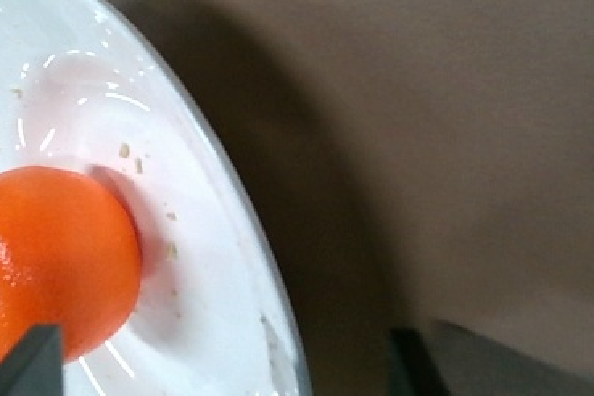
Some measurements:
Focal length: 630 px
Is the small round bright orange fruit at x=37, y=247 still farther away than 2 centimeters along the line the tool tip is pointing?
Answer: yep
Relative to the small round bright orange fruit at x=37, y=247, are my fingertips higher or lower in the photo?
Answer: The fingertips are lower in the photo.
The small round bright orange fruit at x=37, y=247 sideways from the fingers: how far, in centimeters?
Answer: My estimate is 6.2 centimeters left.
